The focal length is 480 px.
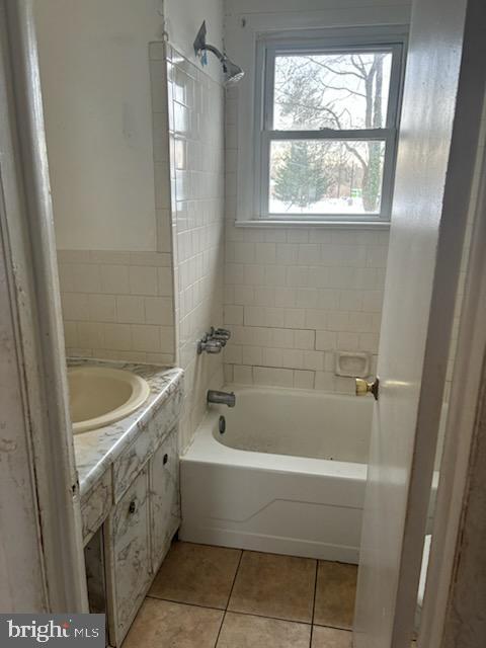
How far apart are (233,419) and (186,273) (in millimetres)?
941

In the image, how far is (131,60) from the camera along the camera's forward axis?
1597 millimetres

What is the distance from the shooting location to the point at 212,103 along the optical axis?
2.15 m

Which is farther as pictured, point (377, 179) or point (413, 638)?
point (377, 179)

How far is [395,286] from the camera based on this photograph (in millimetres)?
1080

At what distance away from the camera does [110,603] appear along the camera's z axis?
1.44 meters

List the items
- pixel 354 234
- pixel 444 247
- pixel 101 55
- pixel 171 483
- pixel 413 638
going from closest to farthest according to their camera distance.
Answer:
pixel 444 247
pixel 413 638
pixel 101 55
pixel 171 483
pixel 354 234

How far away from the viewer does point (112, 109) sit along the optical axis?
165cm

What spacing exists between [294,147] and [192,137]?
0.71 m

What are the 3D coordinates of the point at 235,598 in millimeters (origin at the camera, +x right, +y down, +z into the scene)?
(-28, 1017, 1776)

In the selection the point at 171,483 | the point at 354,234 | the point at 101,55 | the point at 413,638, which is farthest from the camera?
the point at 354,234

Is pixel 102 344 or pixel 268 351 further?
pixel 268 351

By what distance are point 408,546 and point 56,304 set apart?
0.68 m

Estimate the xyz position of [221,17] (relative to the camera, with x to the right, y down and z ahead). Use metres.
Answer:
(-0.10, -1.43, 2.24)

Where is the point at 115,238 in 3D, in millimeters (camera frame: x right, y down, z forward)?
(-469, -316, 1773)

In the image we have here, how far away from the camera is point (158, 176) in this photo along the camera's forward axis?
1.68m

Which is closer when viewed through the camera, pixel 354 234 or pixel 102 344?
pixel 102 344

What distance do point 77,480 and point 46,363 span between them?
234 millimetres

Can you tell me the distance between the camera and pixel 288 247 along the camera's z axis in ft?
8.09

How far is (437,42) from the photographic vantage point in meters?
0.73

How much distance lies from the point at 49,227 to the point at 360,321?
2020mm

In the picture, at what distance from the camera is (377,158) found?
237 centimetres

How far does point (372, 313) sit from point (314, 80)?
119 cm
